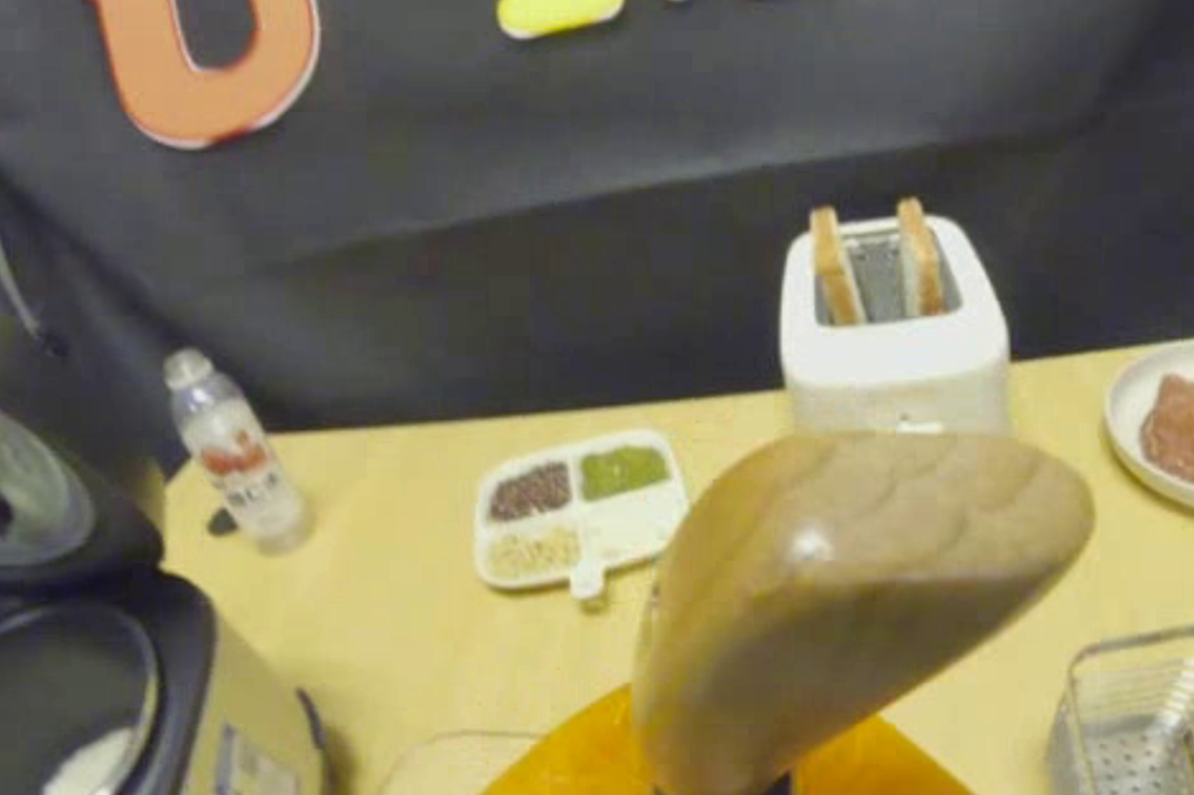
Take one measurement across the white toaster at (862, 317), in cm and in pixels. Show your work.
Real size ≈ 12.8 cm
Edges: (780, 317), (1004, 317)
Size in the image = 1004 - 780 = 224 px
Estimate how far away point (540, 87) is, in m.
0.69
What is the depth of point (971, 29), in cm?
63.2
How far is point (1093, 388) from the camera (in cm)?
59.2
